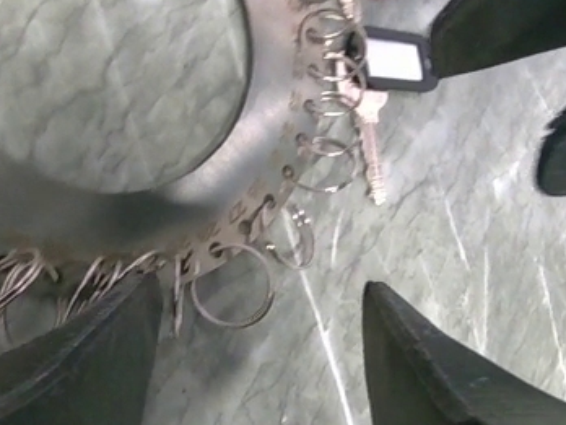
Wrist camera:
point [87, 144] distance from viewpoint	16.1 centimetres
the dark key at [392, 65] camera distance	23.0 centimetres
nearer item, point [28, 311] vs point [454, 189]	Point [28, 311]
